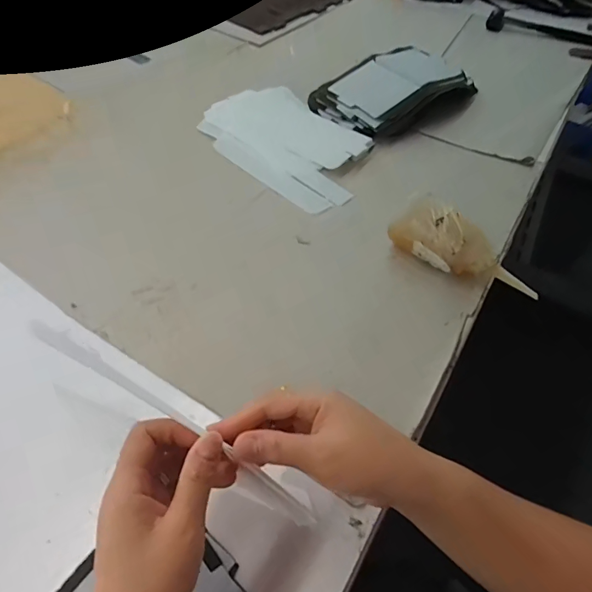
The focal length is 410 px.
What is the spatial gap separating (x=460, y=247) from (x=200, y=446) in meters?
0.324

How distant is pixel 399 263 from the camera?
1.515 ft

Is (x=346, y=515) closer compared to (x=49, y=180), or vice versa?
(x=346, y=515)

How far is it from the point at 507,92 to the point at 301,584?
3.837ft

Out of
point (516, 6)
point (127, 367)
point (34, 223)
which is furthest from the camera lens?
point (516, 6)

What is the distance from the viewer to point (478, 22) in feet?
3.103

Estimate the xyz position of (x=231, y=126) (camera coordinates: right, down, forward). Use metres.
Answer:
(-0.098, -0.258, 0.624)

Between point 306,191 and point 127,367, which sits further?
point 306,191

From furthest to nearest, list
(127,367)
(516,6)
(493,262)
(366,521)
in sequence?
1. (516,6)
2. (493,262)
3. (127,367)
4. (366,521)

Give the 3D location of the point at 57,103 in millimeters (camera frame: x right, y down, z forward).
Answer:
(-379, -307, 653)

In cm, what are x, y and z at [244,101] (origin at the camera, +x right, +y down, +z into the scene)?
(-8.5, -31.8, 66.9)

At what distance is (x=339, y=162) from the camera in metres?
0.579

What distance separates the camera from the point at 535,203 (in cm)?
182.2

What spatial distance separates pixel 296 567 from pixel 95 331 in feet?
0.925

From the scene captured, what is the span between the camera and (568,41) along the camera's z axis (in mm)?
824

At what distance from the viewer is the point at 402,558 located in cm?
39.0

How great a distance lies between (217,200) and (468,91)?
0.503 m

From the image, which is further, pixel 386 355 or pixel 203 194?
pixel 203 194

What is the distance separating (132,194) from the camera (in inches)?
20.86

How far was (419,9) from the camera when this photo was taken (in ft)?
3.403

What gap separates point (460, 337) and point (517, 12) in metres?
1.021

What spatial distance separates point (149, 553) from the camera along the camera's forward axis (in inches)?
7.95

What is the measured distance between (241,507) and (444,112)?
695 millimetres
